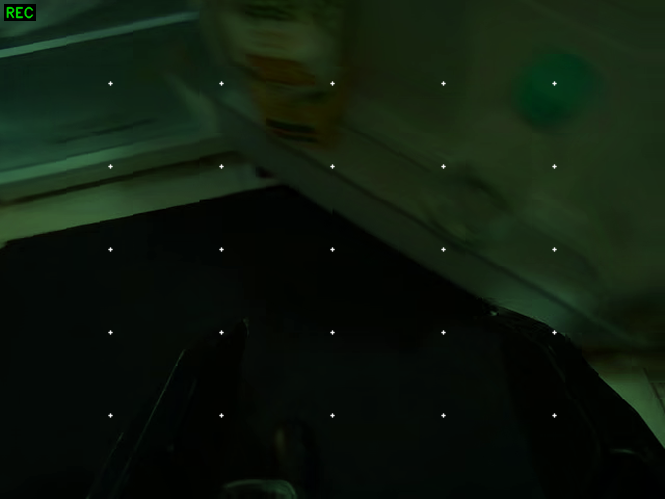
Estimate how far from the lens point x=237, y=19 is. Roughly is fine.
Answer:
24 cm from the camera.
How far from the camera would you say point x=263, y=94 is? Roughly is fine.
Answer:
Roughly 29 cm.
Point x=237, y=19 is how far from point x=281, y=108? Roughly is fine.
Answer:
It's about 7 cm.
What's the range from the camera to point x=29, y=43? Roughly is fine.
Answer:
Roughly 41 cm.
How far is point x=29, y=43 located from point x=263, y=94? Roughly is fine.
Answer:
~29 cm
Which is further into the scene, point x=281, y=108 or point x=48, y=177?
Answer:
Point x=48, y=177 is the more distant one.
